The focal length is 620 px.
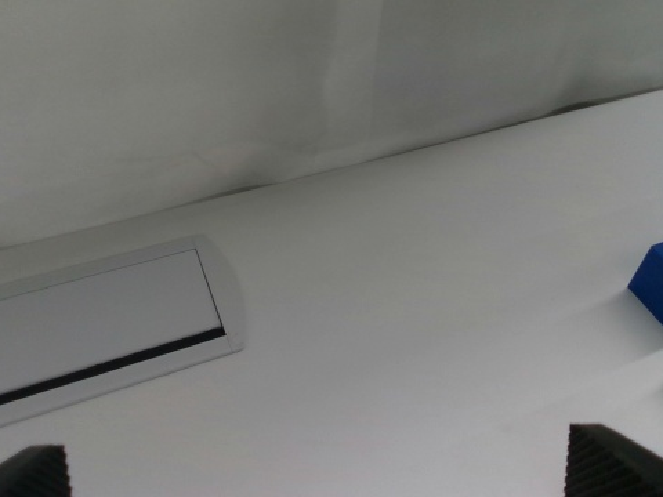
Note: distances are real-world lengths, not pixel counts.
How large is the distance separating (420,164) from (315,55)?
0.148m

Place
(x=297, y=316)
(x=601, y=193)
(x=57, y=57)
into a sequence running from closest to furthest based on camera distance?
(x=57, y=57), (x=297, y=316), (x=601, y=193)

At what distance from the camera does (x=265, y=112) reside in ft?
1.669

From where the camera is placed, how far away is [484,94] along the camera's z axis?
0.599 m

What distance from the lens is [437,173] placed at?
56.6cm

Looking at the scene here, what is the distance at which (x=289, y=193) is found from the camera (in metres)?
0.553

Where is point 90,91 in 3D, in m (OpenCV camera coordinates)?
(-0.166, -0.108, 0.436)

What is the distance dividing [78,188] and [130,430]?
20.0cm

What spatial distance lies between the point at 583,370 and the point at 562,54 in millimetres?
327

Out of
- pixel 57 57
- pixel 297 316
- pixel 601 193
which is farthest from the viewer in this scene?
pixel 601 193

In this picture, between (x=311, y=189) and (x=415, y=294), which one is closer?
(x=415, y=294)

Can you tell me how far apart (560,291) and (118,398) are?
325mm

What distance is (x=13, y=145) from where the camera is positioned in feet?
1.459

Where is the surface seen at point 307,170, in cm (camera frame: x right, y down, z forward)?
(-2.2, -7.2, 57.3)

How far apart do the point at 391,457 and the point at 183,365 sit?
0.154 metres

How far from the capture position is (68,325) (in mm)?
459

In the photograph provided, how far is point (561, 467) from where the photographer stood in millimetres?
383

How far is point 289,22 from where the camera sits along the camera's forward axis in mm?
457

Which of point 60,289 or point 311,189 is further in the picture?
point 311,189

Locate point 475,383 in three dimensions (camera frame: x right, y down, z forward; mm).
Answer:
(98, 91, 422)

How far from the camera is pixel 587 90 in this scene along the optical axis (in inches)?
25.62

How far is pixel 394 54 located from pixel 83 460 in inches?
14.83

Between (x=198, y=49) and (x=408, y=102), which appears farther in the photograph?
(x=408, y=102)
